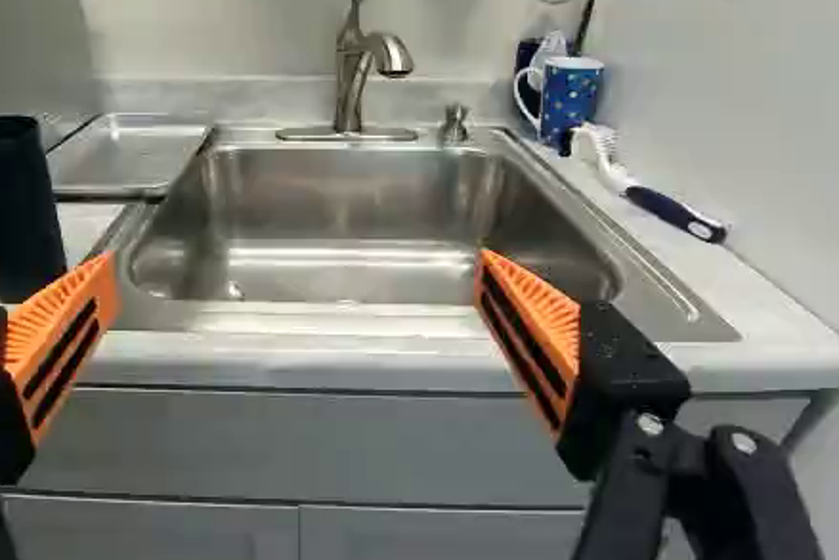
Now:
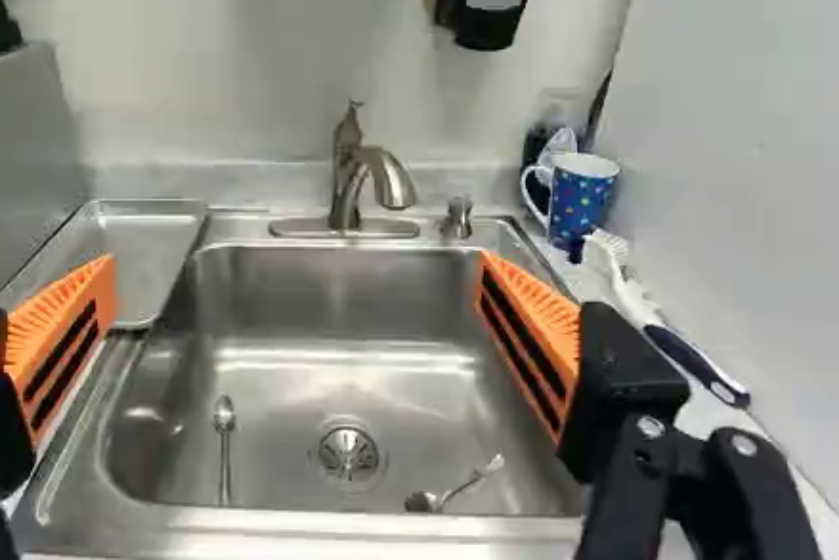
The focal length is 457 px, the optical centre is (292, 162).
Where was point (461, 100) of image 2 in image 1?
[457, 13]
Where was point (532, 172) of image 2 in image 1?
[524, 76]
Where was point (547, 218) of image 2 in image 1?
[538, 119]
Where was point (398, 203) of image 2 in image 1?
[398, 69]
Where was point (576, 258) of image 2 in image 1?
[565, 152]
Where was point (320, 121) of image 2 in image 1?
[323, 33]
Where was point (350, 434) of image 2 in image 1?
hidden
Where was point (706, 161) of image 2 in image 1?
[682, 34]
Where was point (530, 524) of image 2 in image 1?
hidden
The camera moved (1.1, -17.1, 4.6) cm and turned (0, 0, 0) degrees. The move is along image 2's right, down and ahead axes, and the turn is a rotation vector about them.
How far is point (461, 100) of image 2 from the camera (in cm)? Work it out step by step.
Same point in image 1: (457, 13)
Lens distortion: small
Without the rotation = (457, 13) rotated by (0, 0, 0) degrees = (457, 13)
Shift in y = 13 − 100 = -87 px
Pixels from centre = 13 − 162 = -149 px
Depth = (focal length × move down − pixels from centre × move ahead) ÷ shift = (457 × (-17.1) − (-149) × 4.6) ÷ (-87) = (-7814.7 − (-685.4)) ÷ (-87) = -7129.3 ÷ (-87) = 81.9 cm
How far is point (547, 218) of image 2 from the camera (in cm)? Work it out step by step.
Same point in image 1: (538, 119)
Lens distortion: small
Without the rotation = (538, 119) rotated by (0, 0, 0) degrees = (538, 119)
Shift in y = 119 − 218 = -99 px
Pixels from centre = 119 − 162 = -43 px
Depth = (focal length × move down − pixels from centre × move ahead) ÷ shift = (457 × (-17.1) − (-43) × 4.6) ÷ (-99) = (-7814.7 − (-197.8)) ÷ (-99) = -7616.9 ÷ (-99) = 76.9 cm
